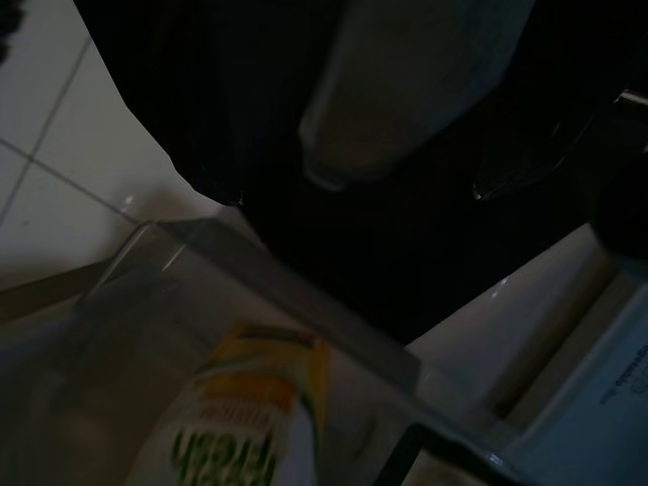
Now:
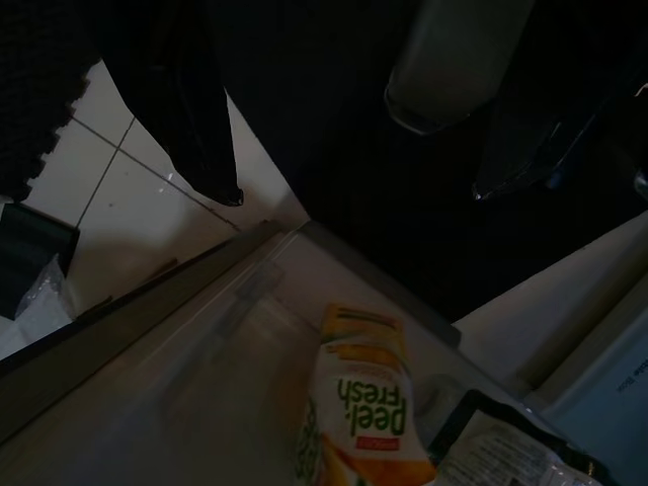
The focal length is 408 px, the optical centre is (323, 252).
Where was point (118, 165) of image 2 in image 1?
[33, 178]
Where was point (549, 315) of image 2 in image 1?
[521, 323]
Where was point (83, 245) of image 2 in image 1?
out of view
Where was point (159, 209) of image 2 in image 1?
[82, 225]
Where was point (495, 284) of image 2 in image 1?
[461, 291]
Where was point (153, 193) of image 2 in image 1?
[74, 208]
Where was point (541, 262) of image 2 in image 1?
[508, 265]
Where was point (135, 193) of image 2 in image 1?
[53, 209]
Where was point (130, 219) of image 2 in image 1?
[49, 238]
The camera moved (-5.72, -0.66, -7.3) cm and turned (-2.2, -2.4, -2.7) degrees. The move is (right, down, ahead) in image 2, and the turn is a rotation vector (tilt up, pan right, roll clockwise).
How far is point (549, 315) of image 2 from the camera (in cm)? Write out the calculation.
Match in image 1: (521, 323)
Lens distortion: small
Without the rotation = (521, 323) rotated by (2.2, 2.4, 2.7) degrees = (538, 318)
Parallax in x = 538 - 549 = -11 px
Pixels from centre = 538 - 323 = 215 px
Depth = (focal length * move right - pixels from centre * move ahead) / parallax = (408 * (-5.72) - 215 * (-7.3)) / (-11) = (-2333.76 - (-1569.5)) / (-11) = -764.26 / (-11) = 69.5 cm
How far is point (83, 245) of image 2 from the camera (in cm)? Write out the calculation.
Match in image 1: out of view, so can't triangulate
Estimated depth ~ 75.2 cm
